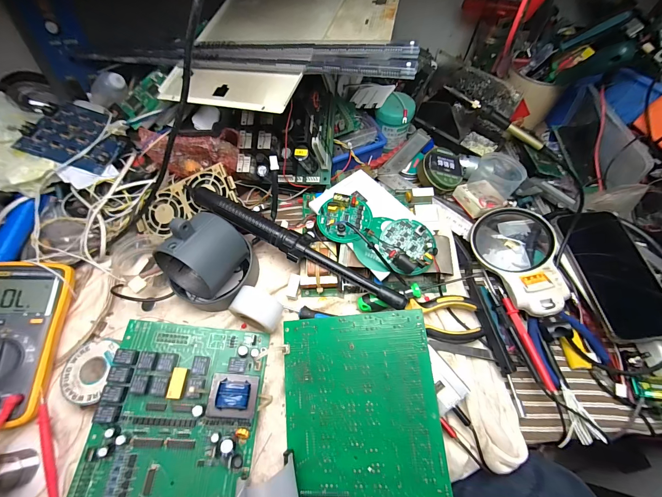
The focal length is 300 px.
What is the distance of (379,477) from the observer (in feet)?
0.958

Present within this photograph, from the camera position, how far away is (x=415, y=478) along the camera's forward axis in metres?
0.286

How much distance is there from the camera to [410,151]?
1.587 feet

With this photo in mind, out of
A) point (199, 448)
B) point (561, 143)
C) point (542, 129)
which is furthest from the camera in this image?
point (542, 129)

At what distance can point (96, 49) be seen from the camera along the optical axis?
0.449m

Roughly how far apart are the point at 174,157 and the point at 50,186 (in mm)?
203

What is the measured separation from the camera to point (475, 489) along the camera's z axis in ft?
1.052

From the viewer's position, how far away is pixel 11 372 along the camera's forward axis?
322mm

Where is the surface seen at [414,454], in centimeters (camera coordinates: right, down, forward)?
(8.1, 20.2, 29.1)

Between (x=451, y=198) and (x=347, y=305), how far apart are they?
9.68 inches

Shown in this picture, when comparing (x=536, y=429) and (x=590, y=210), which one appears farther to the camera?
(x=590, y=210)

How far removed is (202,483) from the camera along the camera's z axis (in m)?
0.298

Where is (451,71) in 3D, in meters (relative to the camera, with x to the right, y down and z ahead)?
(0.203, -0.299, 0.501)

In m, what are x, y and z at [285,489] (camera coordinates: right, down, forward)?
(-0.042, 0.222, 0.274)

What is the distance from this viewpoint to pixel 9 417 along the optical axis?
307 mm

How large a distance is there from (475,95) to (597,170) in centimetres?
21.5

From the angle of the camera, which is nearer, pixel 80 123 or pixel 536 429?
pixel 536 429

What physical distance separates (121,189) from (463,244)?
48.2 centimetres

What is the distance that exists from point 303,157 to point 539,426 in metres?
0.417

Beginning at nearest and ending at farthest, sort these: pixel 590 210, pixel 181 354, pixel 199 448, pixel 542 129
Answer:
pixel 199 448, pixel 181 354, pixel 590 210, pixel 542 129

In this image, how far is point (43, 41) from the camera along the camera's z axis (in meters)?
0.442

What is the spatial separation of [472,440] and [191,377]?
0.301 metres

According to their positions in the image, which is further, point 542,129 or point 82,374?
point 542,129
